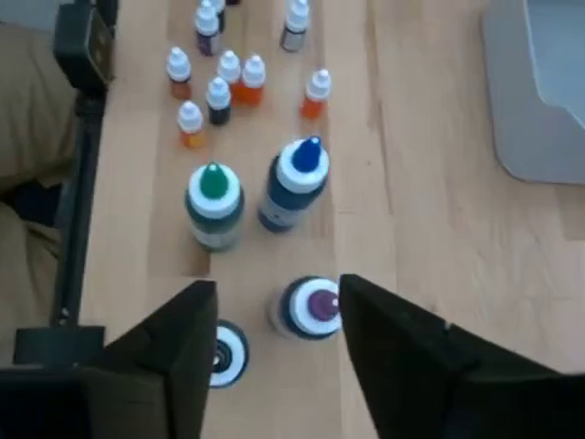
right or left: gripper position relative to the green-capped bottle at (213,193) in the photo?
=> Right.
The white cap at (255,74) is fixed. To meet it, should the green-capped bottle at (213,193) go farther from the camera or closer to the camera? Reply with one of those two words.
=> Farther.
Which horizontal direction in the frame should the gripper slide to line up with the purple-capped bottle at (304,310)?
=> Right.
